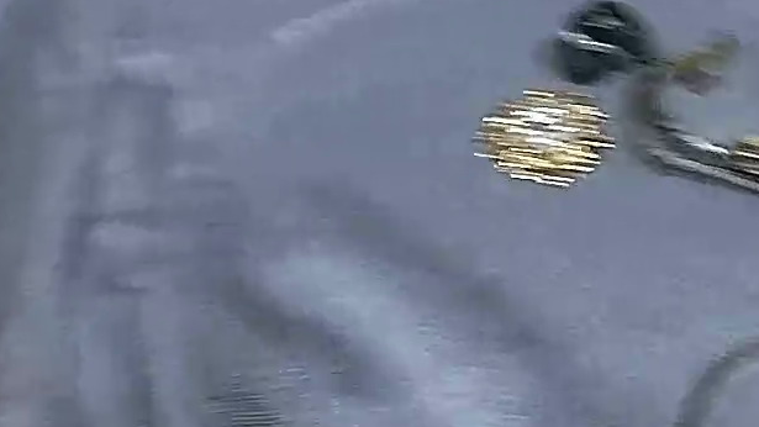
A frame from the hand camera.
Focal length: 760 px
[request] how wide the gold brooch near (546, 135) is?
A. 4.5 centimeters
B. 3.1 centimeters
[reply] A
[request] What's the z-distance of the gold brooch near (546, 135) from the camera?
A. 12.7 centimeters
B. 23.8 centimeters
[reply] B
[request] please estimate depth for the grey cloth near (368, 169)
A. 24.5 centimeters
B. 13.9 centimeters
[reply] A
